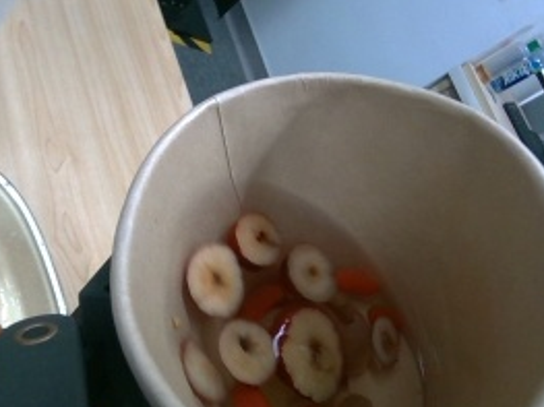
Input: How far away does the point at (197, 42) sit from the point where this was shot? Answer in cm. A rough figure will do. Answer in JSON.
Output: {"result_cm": 167}
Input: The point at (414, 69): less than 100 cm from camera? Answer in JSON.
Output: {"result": false}
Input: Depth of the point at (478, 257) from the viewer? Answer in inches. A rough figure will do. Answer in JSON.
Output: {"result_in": 4}
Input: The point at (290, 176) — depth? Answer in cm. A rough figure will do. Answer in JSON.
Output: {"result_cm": 11}
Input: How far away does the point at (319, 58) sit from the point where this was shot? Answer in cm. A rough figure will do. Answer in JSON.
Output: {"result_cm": 163}
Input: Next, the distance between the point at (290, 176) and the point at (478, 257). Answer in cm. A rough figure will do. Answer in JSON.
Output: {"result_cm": 5}
